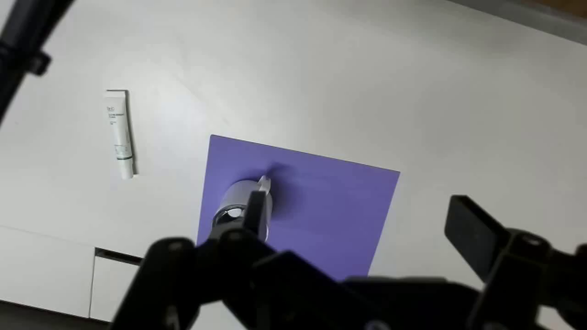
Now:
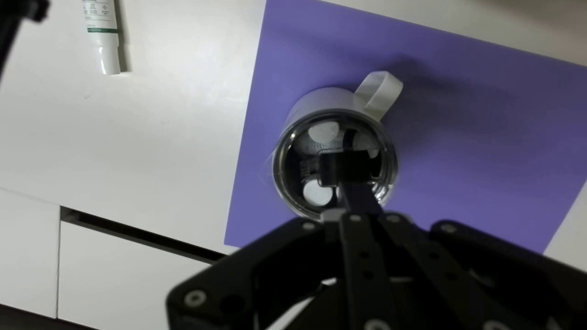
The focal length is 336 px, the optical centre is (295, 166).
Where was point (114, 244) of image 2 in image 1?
[128, 268]
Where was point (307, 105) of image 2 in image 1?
[228, 196]
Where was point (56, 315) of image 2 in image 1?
[88, 315]
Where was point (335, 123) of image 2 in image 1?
[239, 208]
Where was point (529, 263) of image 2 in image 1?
on the gripper
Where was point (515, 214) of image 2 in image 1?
[352, 238]
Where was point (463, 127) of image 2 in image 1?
[317, 196]
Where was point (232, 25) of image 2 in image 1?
[192, 151]
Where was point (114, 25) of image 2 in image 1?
[130, 154]
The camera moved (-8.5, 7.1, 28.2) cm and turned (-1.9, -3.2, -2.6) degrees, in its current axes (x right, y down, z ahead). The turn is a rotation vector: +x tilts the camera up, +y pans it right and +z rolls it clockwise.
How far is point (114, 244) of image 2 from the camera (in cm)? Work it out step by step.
In image 1: (128, 268)
Lens distortion: small
Without the rotation = (128, 268) rotated by (1.9, 3.2, 2.6) degrees = (148, 247)
Parallax in x = 148 - 114 = 34 px
Pixels from centre = 148 - 295 = -147 px
Depth = (focal length * move right - pixels from centre * move ahead) / parallax = (336 * (-8.5) - (-147) * 28.2) / 34 = (-2856 - (-4145.4)) / 34 = 1289.4 / 34 = 37.9 cm
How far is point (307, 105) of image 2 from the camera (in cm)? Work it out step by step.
In image 1: (228, 196)
Lens distortion: small
Without the rotation = (228, 196) rotated by (1.9, 3.2, 2.6) degrees = (246, 182)
Parallax in y = 182 - 105 = 77 px
Pixels from centre = 182 - 166 = 16 px
Depth = (focal length * move down - pixels from centre * move ahead) / parallax = (336 * 7.1 - 16 * 28.2) / 77 = (2385.6 - 451.2) / 77 = 1934.4 / 77 = 25.1 cm
